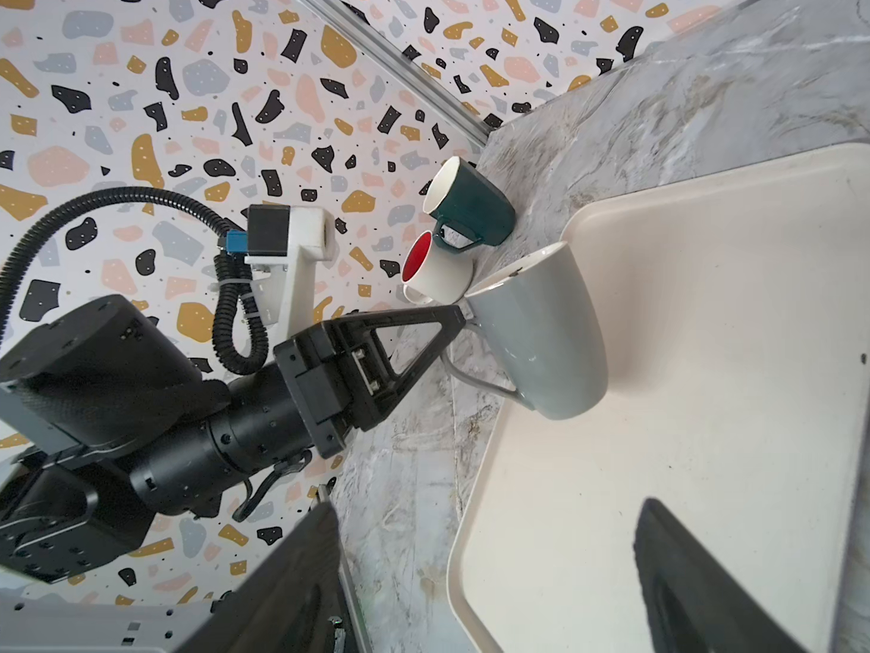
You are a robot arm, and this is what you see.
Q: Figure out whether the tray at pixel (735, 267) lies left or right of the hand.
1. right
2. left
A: 1
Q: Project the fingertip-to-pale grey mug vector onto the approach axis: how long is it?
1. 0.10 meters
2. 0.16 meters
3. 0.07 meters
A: 2
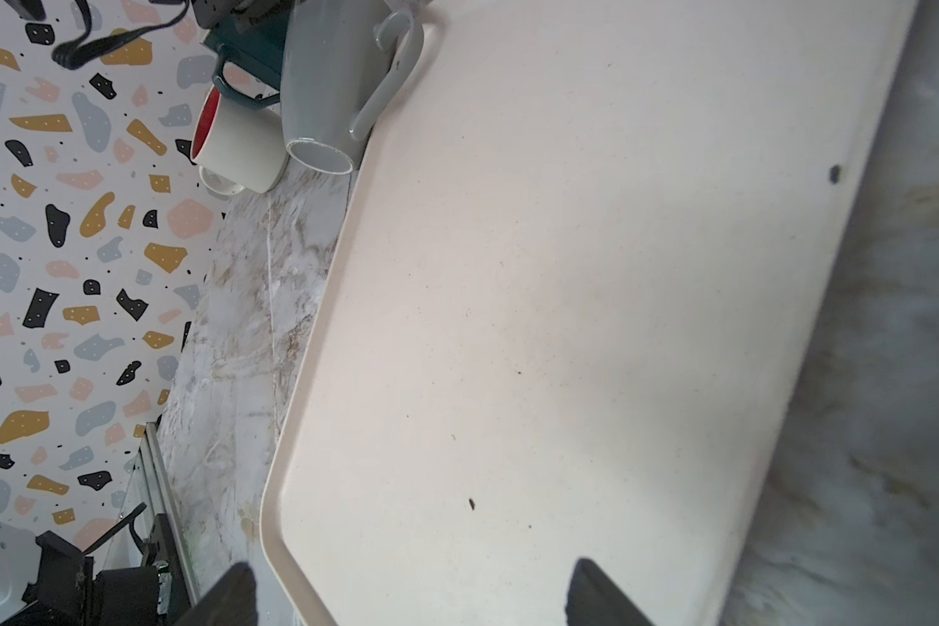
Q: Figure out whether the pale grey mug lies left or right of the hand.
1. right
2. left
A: 2
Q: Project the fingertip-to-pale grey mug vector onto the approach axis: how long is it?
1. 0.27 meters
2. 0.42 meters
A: 1
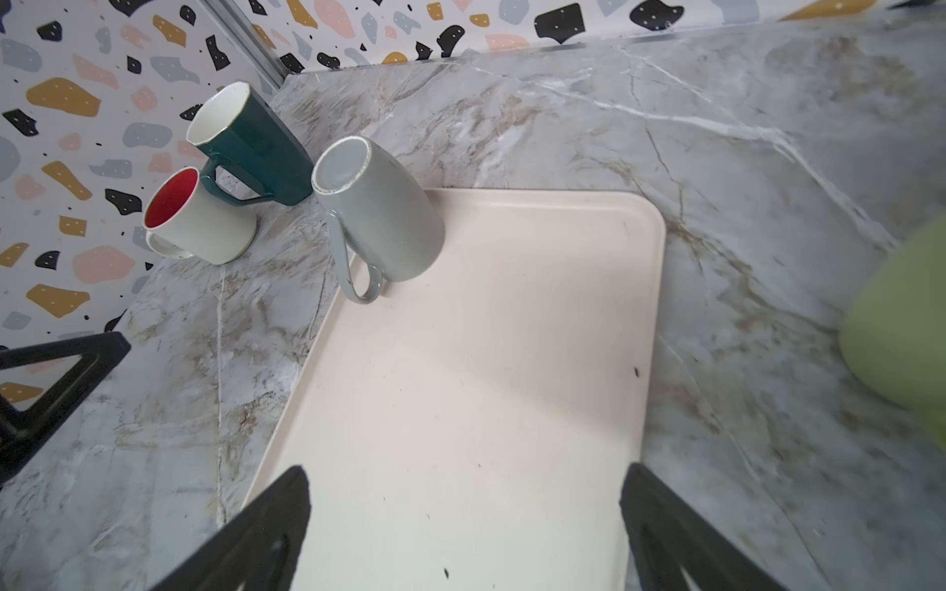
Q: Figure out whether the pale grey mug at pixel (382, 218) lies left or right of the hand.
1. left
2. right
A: 1
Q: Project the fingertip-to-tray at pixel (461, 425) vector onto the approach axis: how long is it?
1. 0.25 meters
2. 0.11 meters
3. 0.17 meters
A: 2
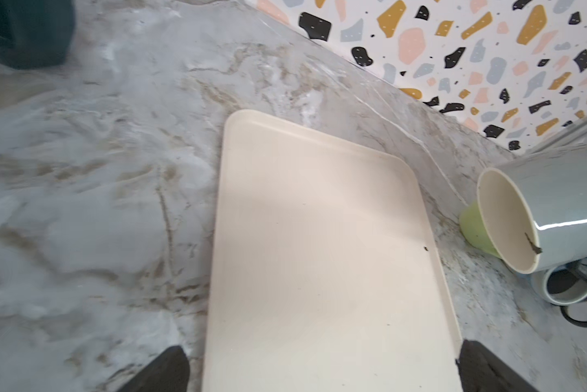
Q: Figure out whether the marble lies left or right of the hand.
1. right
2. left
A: 2
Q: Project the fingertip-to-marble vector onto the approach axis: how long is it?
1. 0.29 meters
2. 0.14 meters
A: 2
